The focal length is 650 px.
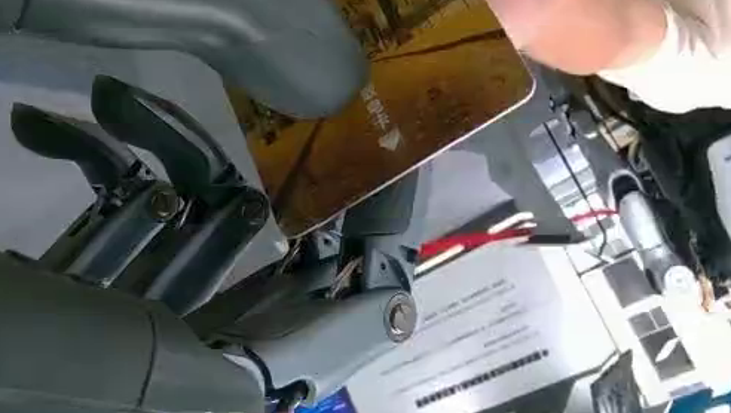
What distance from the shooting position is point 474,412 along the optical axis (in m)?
7.553

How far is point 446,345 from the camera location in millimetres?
7759

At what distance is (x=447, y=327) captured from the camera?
7.768 meters

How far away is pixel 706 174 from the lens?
1.778 metres

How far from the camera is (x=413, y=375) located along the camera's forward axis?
313.04 inches

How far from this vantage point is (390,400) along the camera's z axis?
8069mm

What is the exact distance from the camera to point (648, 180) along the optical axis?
1941 mm

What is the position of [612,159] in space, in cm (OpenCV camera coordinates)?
(72.1, -13.8, 188.1)

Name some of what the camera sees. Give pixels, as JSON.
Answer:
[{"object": "card", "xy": [384, 37]}]

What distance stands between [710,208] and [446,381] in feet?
20.696

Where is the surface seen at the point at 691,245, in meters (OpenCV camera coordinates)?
(0.941, 0.112, 1.873)

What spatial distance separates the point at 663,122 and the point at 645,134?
0.235 ft

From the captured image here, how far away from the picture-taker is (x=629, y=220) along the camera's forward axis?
1827 mm
